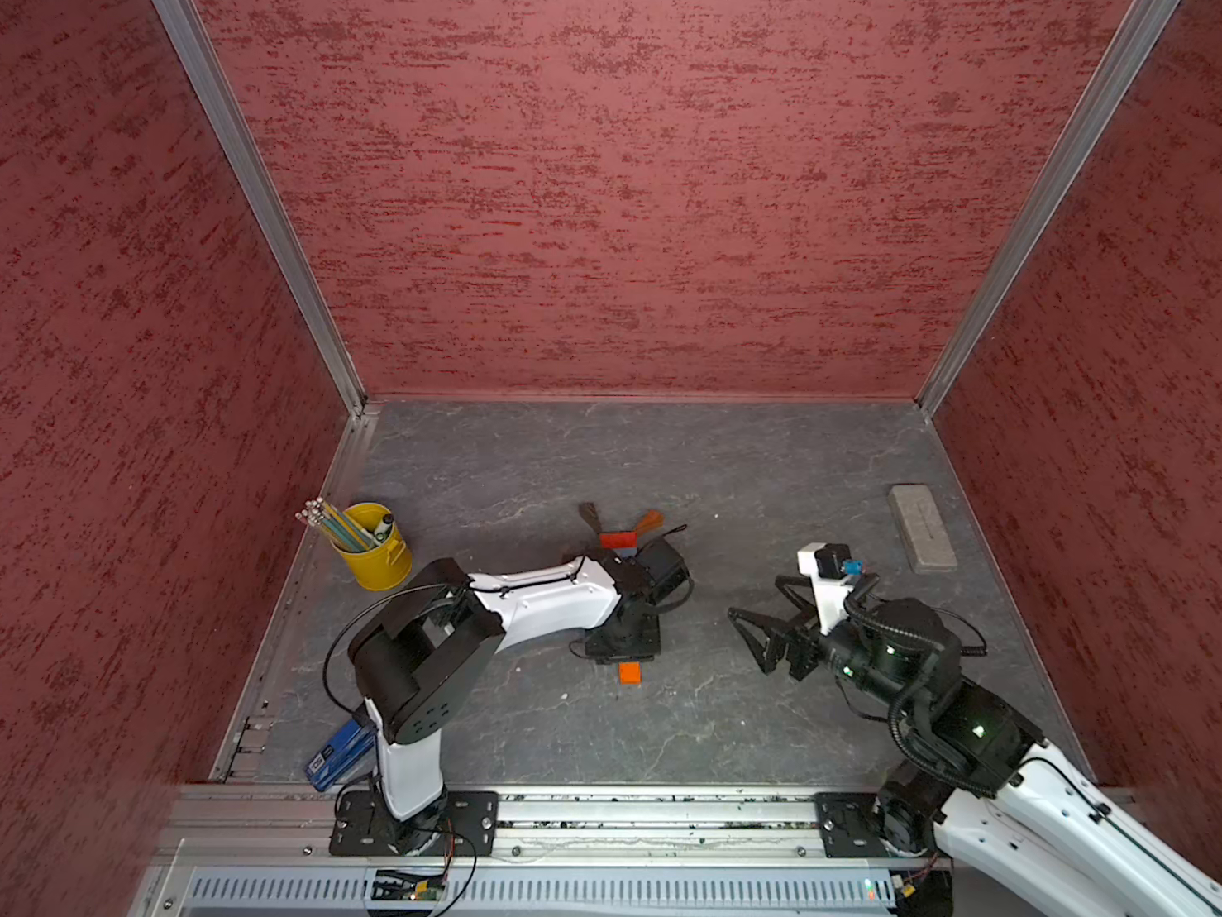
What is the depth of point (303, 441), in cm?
108.2
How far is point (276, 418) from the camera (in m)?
0.990
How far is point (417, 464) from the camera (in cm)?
113.1
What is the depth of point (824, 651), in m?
0.640
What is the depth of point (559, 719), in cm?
84.1
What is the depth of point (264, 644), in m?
0.954
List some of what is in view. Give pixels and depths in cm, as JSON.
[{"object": "grey rectangular eraser block", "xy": [914, 504], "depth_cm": 103.7}, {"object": "bundle of pencils", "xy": [342, 527], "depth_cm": 87.8}]
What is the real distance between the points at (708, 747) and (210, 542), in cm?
74.7
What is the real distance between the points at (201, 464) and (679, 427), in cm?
79.0
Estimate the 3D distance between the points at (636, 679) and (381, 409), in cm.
75.8
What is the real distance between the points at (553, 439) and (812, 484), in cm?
49.8
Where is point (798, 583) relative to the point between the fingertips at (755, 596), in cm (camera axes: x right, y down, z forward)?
5.4, -1.5, 0.4
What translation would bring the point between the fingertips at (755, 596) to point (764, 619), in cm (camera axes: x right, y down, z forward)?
-0.8, 0.7, -7.7
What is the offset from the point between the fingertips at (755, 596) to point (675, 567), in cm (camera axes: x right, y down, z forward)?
-9.6, -3.3, 1.4
